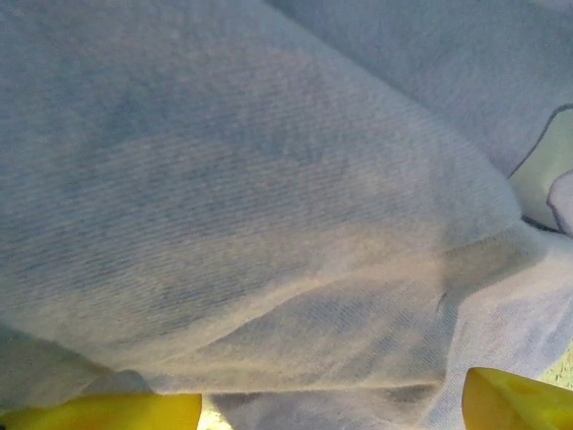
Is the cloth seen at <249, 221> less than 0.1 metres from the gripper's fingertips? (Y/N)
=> Y.
